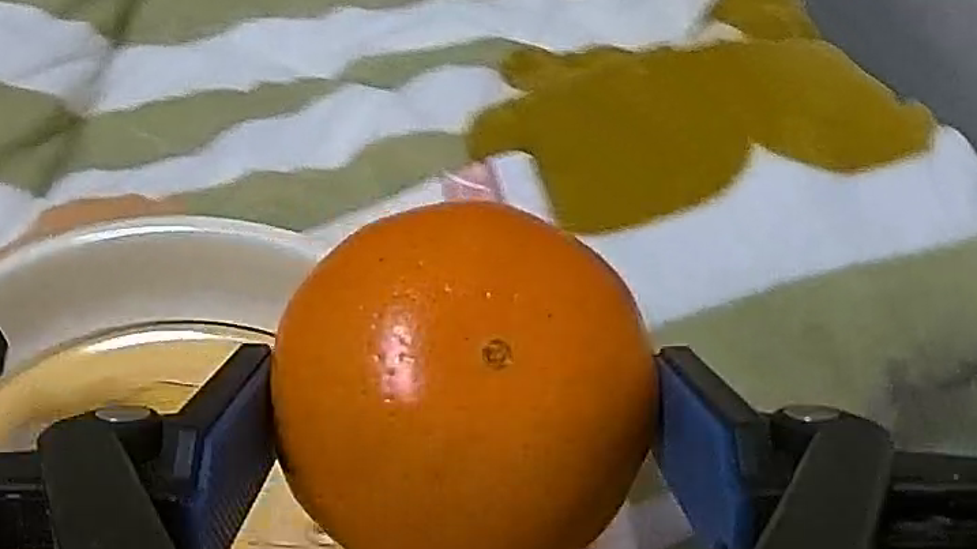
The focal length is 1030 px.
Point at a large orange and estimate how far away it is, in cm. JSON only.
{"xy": [462, 371], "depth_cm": 11.7}
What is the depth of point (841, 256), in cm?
41.2
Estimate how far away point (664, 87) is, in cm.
48.1
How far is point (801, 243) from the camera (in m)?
0.42
